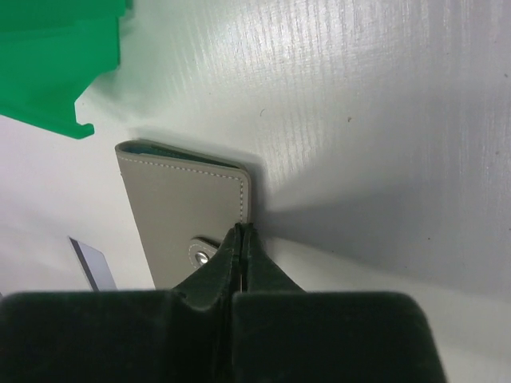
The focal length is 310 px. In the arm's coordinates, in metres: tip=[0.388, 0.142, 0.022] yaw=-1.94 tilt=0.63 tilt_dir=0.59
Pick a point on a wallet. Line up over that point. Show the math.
Wallet: pixel (188, 195)
Spot straight below the gripper: (254, 224)
Offset right in the picture: about -0.029 m
Offset up in the picture: about 0.014 m
Picture right, in the arm's axes = (cos(yaw), sin(yaw)) = (cos(-1.94), sin(-1.94)) = (-0.361, -0.933)
Picture up, in the arm's axes = (-sin(yaw), cos(yaw)) = (0.933, -0.361)
Move = offset right * picture right + offset up * picture up = -0.029 * (-0.361, -0.933) + 0.014 * (0.933, -0.361) = (0.024, 0.022) m
New position = tip + move = (0.388, 0.142) + (0.024, 0.022) = (0.412, 0.164) m
Distance to move = sqrt(0.024^2 + 0.022^2) = 0.033 m
Lined up to begin with (within 0.02 m)? 0.033 >= 0.02, so no
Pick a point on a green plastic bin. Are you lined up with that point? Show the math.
Green plastic bin: pixel (57, 43)
Spot straight below the gripper: (254, 224)
Offset right in the picture: about -0.061 m
Offset up in the picture: about 0.083 m
Picture right, in the arm's axes = (cos(yaw), sin(yaw)) = (cos(-1.94), sin(-1.94)) = (-0.361, -0.933)
Picture up, in the arm's axes = (-sin(yaw), cos(yaw)) = (0.933, -0.361)
Move = offset right * picture right + offset up * picture up = -0.061 * (-0.361, -0.933) + 0.083 * (0.933, -0.361) = (0.099, 0.027) m
New position = tip + move = (0.388, 0.142) + (0.099, 0.027) = (0.487, 0.169) m
Distance to move = sqrt(0.099^2 + 0.027^2) = 0.103 m
Lined up (within 0.02 m)? 0.103 >= 0.02, so no
